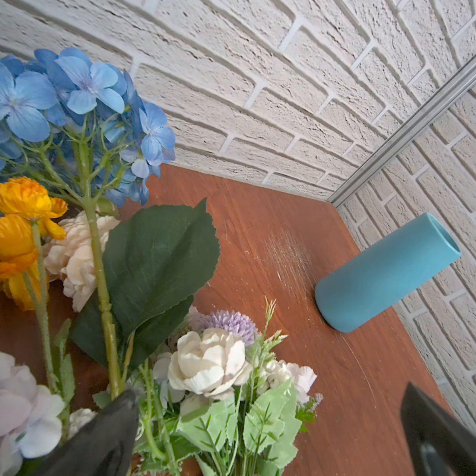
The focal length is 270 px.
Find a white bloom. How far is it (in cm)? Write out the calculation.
Location: (210, 365)
Endpoints: (174, 353), (249, 372)
Apparent span = √((249 − 174)² + (372 − 353)²) = 77 px
True span ≈ 5.8 cm
Depth = focal length × true span / apparent span = 270 × 5.8 / 77 = 20.3 cm
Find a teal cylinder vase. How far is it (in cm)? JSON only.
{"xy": [403, 260], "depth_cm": 37.1}
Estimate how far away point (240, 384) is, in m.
0.212
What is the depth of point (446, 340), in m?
0.624
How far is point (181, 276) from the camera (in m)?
0.213
